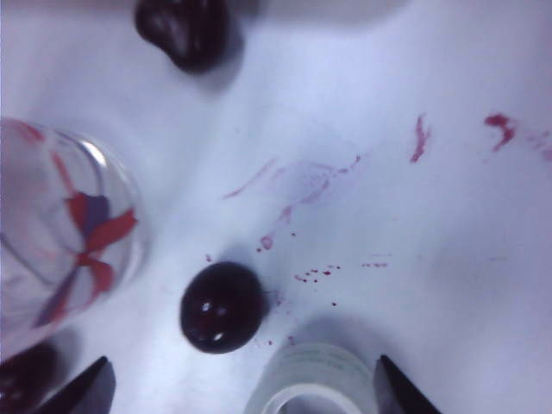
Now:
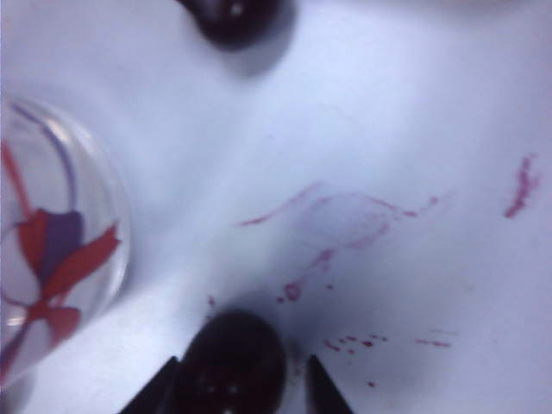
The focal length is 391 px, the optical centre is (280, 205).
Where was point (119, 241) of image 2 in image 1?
[136, 221]
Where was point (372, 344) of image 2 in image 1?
[329, 273]
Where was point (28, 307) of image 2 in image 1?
[77, 254]
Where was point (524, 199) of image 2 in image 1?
[423, 147]
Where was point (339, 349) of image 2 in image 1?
[306, 281]
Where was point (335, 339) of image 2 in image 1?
[302, 273]
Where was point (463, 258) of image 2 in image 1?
[386, 197]
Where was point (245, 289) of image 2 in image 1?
[232, 246]
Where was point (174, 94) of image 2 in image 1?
[164, 111]
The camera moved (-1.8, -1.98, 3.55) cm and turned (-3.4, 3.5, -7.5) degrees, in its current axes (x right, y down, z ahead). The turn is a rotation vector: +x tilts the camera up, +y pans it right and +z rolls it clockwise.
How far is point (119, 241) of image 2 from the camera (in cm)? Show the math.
In image 1: (136, 221)
Lens distortion: small
Without the rotation = (136, 221) rotated by (3.4, -3.5, 7.5) degrees = (109, 177)
Shift in y = 177 - 241 = -64 px
Pixels from centre = 177 - 205 = -28 px
Depth = (focal length × move down - pixels from centre × move ahead) / shift = (391 × (-1.98) - (-28) × 3.55) / (-64) = (-774.18 - (-99.4)) / (-64) = -674.78 / (-64) = 10.5 cm
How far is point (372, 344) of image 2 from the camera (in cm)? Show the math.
In image 1: (329, 273)
Lens distortion: small
Without the rotation = (329, 273) rotated by (3.4, -3.5, 7.5) degrees = (297, 253)
Shift in y = 253 - 344 = -91 px
Pixels from centre = 253 - 205 = 48 px
Depth = (focal length × move down - pixels from centre × move ahead) / shift = (391 × (-1.98) - 48 × 3.55) / (-91) = (-774.18 - 170.4) / (-91) = -944.58 / (-91) = 10.4 cm
